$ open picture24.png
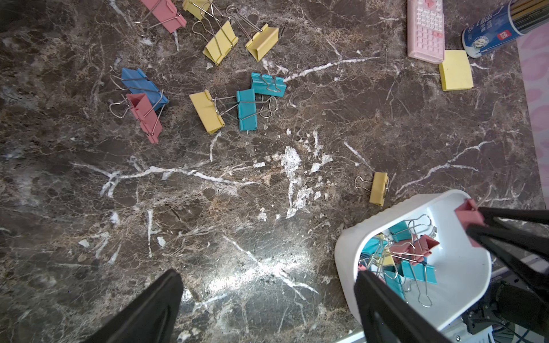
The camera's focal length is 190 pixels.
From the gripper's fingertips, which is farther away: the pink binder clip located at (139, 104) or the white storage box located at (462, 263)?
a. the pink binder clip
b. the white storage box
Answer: b.
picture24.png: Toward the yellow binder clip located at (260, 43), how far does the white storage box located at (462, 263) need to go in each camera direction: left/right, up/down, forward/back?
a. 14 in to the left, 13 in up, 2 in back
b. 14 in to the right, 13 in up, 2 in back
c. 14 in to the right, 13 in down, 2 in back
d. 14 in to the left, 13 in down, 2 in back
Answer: a.
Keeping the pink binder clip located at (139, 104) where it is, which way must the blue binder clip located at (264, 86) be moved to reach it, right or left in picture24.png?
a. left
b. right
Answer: a.
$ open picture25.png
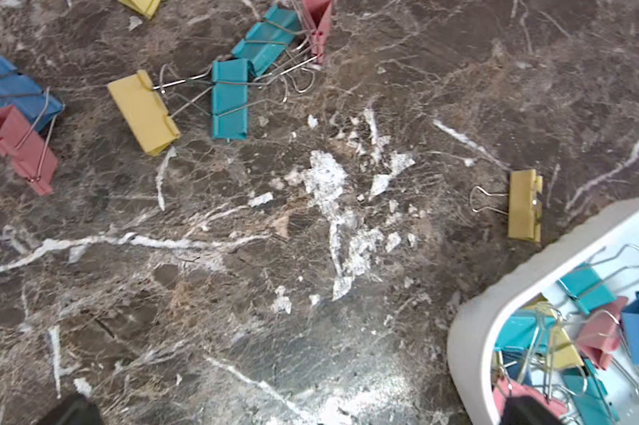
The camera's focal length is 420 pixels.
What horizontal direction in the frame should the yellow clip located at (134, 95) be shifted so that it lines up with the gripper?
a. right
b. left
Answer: a.
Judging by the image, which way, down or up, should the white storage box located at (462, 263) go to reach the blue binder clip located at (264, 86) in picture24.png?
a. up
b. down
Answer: a.
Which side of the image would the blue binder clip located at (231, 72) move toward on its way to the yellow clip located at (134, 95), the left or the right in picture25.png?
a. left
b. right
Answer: a.
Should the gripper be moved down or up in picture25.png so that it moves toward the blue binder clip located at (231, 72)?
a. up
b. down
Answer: a.
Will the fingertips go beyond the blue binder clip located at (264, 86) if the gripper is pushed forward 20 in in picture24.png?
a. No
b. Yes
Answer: b.
